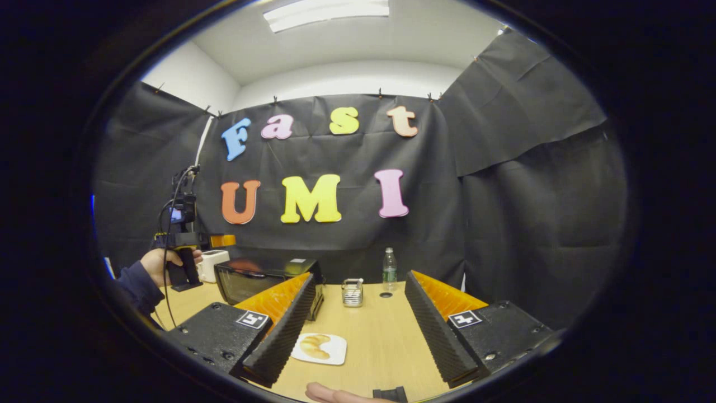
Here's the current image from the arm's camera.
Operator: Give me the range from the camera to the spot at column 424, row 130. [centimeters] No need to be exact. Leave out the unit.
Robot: 103
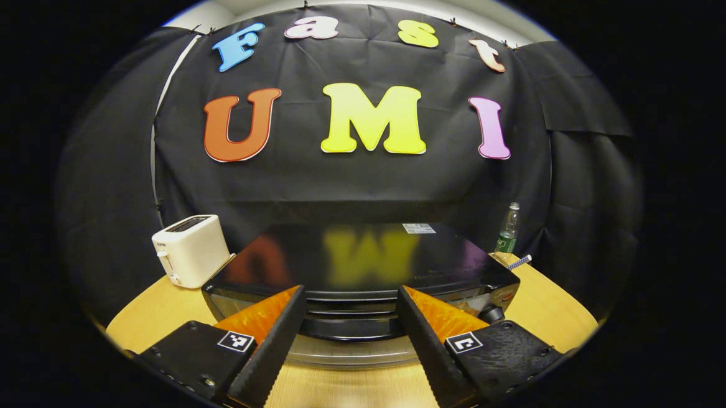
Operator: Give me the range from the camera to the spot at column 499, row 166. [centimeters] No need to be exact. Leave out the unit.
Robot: 62
